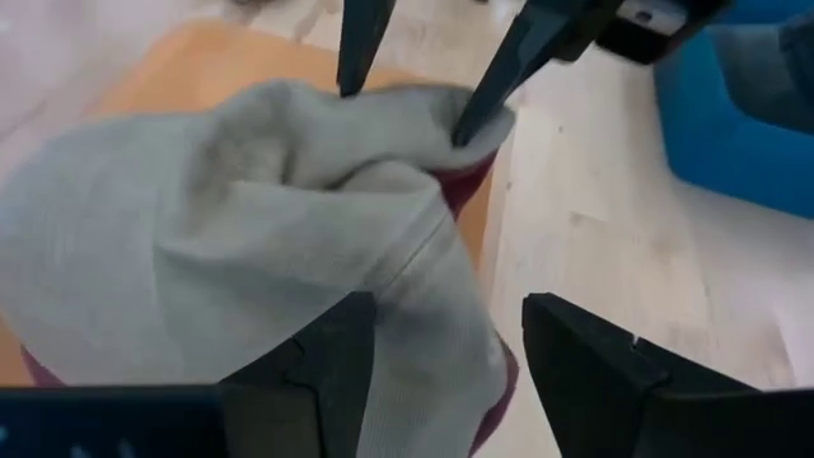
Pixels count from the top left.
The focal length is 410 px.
Does the blue bin at pixel column 735, row 154 lie closer than 20 cm to the tips of the claw?
Answer:
Nope
